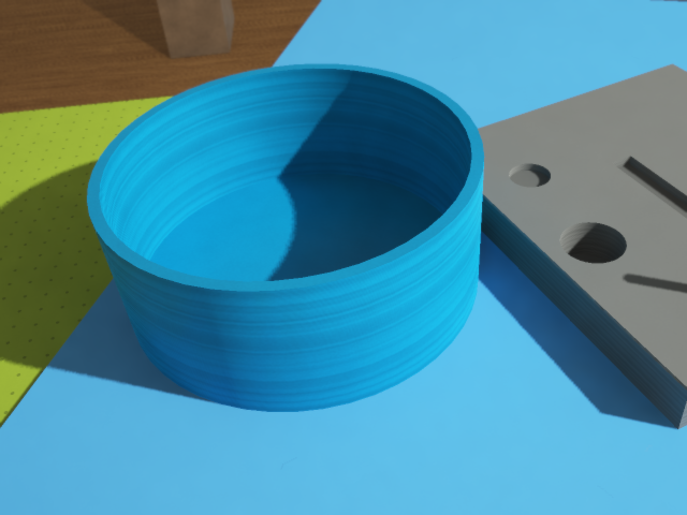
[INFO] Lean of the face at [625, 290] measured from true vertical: 90 deg
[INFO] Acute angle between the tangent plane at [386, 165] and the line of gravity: 1 deg
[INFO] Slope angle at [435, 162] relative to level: 89 deg
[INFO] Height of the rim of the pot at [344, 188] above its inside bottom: 5.0 cm
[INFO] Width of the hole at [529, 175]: 1.6 cm
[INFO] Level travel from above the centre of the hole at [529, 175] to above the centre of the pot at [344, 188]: 9.5 cm
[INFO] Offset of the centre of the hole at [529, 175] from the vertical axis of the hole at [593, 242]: 4.5 cm
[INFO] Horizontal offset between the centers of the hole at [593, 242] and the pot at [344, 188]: 10.5 cm
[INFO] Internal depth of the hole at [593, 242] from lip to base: 1.5 cm
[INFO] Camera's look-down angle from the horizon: 40 deg
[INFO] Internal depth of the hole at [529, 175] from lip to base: 0.3 cm
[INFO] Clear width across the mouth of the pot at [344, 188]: 12.5 cm
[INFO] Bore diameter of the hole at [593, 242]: 2.2 cm
